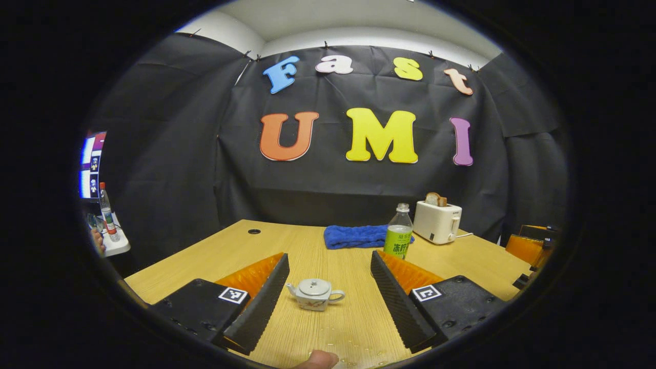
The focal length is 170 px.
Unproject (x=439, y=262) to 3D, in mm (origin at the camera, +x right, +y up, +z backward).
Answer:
(323, -248, -334)

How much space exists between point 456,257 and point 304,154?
28.89 inches

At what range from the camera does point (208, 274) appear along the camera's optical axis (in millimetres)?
247

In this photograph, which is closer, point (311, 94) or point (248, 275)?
point (248, 275)

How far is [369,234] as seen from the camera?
541mm

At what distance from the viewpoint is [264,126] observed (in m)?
0.708

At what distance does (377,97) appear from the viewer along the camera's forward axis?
642mm

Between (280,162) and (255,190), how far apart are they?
0.623ft

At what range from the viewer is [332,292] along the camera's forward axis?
212 mm

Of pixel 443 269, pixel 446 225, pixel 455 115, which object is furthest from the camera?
pixel 455 115

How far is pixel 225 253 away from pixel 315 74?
3.307ft

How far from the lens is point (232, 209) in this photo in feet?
2.366

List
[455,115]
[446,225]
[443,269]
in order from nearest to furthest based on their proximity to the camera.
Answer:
[443,269]
[446,225]
[455,115]

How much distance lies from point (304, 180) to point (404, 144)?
469mm

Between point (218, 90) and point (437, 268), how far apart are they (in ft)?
4.189

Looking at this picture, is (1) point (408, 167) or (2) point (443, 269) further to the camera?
(1) point (408, 167)

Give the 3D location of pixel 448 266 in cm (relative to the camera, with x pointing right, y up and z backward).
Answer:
(33.3, -25.3, -30.1)

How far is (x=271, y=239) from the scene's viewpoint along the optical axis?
523 millimetres

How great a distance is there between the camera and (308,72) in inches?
27.45

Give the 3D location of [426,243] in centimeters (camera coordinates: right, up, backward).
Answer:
(35.2, -23.4, -46.9)

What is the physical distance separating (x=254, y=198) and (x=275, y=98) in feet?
1.972

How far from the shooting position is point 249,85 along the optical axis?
2.325 feet

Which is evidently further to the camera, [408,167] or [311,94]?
[311,94]
